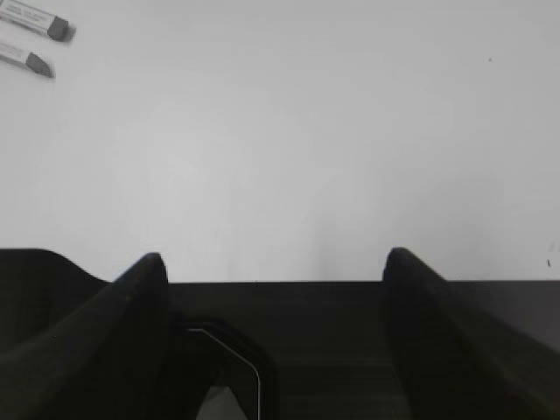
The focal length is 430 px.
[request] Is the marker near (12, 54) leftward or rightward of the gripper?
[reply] Left
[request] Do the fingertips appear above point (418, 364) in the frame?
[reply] Yes
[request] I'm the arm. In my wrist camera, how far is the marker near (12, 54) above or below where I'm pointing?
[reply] 3.5 cm up
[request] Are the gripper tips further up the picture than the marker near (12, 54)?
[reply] No
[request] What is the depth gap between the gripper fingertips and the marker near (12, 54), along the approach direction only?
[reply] Roughly 23.3 cm
